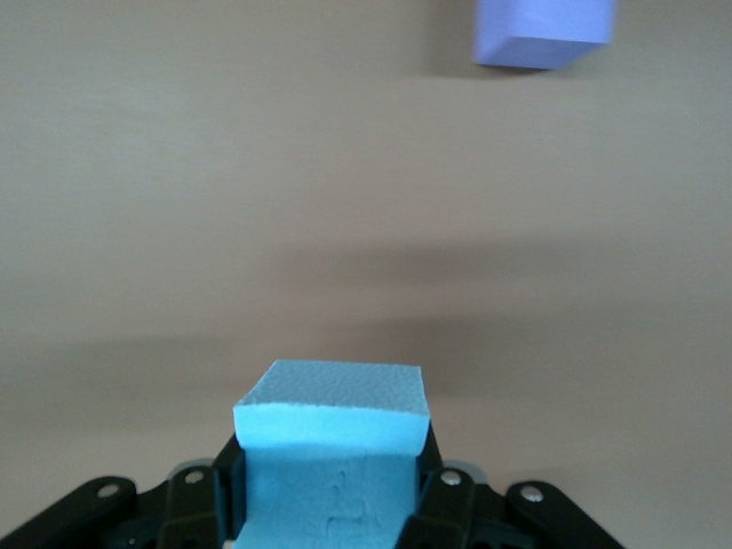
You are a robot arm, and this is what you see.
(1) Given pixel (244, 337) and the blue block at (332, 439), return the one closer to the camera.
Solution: the blue block at (332, 439)
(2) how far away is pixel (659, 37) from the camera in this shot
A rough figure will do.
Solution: 32 cm
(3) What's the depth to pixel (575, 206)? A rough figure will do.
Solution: 34 cm
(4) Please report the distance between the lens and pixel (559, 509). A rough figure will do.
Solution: 10 cm
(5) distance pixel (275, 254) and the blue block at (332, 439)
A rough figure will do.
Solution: 21 cm
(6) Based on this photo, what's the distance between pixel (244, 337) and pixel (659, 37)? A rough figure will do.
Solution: 37 cm
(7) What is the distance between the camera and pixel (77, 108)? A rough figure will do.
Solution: 28 cm
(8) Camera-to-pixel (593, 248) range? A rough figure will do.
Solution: 34 cm
